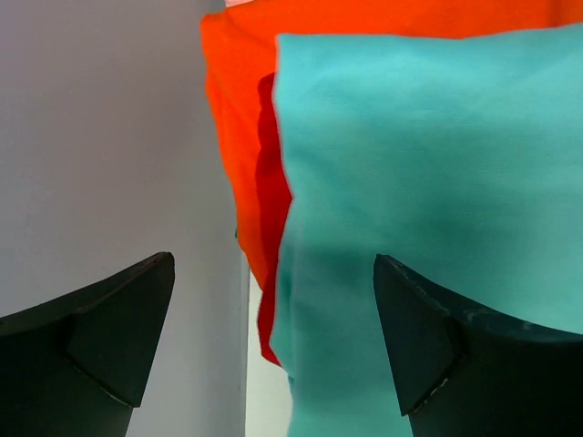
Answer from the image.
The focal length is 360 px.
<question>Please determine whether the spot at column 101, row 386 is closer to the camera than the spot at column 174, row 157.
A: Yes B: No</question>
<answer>A</answer>
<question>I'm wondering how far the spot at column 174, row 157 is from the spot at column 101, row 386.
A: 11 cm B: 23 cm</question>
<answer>B</answer>
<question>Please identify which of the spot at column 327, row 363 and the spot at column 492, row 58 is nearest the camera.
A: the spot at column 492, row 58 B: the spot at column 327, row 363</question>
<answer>A</answer>
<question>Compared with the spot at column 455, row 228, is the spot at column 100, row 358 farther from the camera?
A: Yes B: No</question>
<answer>B</answer>
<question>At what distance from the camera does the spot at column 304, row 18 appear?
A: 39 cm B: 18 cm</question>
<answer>B</answer>
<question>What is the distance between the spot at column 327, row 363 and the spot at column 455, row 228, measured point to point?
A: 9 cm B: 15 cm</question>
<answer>A</answer>
